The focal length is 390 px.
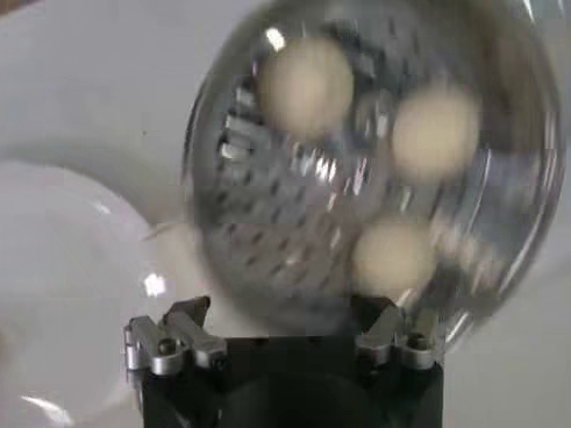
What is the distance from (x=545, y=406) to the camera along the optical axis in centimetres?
63.3

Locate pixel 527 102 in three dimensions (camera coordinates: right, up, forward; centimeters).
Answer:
(20.7, 9.5, 33.7)

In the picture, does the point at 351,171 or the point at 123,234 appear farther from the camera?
the point at 123,234

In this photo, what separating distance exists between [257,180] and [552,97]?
0.810ft

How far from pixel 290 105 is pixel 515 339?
1.787 ft

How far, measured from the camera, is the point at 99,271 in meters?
0.436

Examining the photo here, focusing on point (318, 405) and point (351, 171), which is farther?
point (351, 171)

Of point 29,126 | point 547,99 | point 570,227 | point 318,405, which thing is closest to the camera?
point 318,405

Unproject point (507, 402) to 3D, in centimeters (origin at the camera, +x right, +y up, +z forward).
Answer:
(35.4, -30.1, 61.8)

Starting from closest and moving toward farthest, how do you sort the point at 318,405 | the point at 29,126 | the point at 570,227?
the point at 318,405
the point at 29,126
the point at 570,227

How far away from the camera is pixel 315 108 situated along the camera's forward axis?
30.4 centimetres

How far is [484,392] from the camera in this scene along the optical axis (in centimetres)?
60.5

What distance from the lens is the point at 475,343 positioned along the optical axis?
1.931 feet

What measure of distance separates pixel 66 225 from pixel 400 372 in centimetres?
40.1

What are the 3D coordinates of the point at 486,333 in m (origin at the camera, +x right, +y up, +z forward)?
(0.305, -0.181, 0.590)

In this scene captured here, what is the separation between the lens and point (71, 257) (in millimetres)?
427

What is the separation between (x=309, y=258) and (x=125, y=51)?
0.301 m

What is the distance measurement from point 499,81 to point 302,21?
0.605 ft

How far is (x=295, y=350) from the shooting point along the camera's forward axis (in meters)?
0.148

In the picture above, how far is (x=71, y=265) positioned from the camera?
42.8 centimetres

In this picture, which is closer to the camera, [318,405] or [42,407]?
[318,405]

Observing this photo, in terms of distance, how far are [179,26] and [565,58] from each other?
20.89 inches

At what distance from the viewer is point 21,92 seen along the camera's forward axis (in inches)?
15.59
